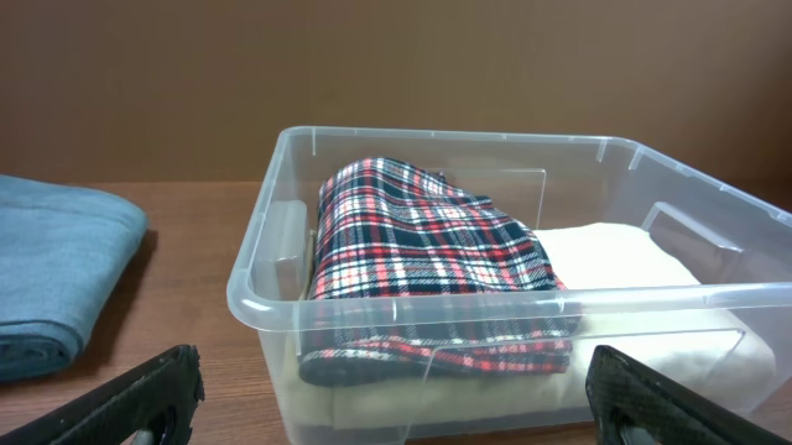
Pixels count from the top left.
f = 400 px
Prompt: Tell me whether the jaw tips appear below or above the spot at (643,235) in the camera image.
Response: The jaw tips appear below the spot at (643,235) in the camera image.

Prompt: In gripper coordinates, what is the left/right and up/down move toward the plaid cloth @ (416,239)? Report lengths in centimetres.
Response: Move the gripper 1.3 cm right and 6.3 cm down.

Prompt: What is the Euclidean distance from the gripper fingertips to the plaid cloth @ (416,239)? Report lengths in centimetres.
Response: My estimate: 19.1 cm.

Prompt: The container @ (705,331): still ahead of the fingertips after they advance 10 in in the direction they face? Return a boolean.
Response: false

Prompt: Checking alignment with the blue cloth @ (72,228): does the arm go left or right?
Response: The answer is left.

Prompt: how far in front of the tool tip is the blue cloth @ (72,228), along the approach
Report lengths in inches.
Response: That'd be 10.1 in.

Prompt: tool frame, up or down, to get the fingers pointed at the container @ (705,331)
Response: To aim directly at the container @ (705,331), the end effector must shift, in its own frame, down.

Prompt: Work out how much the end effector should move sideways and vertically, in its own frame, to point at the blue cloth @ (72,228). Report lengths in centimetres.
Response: To line the gripper up with the blue cloth @ (72,228) in its own frame, it should move 30.0 cm left and 9.3 cm down.

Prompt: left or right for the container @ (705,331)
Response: For the container @ (705,331), it's right.

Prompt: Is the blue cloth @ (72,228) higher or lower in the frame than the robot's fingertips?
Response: The blue cloth @ (72,228) is higher in the frame.

